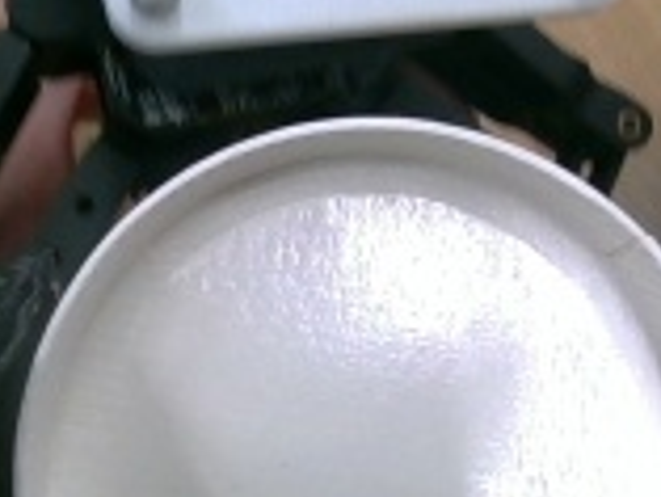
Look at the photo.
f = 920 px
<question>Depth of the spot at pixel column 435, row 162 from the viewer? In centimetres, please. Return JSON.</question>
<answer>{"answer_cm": 8.2}</answer>
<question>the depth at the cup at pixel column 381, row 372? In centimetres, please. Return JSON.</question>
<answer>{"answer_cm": 8.0}</answer>
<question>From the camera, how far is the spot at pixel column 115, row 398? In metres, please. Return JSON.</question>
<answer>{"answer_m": 0.079}</answer>
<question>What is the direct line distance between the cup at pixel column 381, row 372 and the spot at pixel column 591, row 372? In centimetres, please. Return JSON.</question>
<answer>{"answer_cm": 1.8}</answer>
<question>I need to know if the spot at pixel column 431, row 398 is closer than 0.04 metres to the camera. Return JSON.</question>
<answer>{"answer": false}</answer>
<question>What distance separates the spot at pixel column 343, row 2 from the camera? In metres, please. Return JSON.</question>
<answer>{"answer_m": 0.104}</answer>
